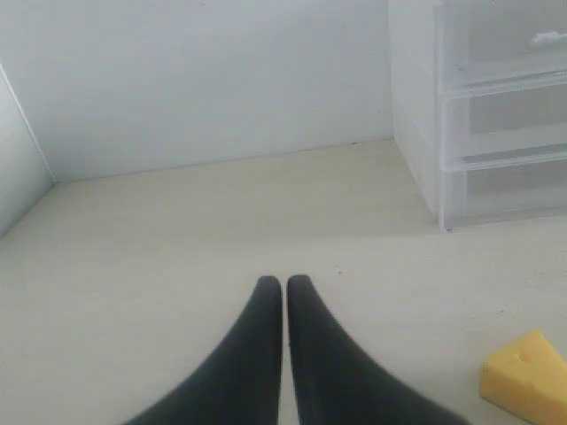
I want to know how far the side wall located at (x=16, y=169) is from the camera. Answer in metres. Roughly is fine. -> 0.66 m
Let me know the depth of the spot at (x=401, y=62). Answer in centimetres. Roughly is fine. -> 53 cm
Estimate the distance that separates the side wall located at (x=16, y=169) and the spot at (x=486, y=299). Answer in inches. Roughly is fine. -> 25 in
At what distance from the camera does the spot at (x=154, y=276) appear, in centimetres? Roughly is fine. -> 46 cm
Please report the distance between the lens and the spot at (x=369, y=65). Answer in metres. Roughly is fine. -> 0.61 m
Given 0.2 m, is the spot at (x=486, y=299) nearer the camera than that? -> no
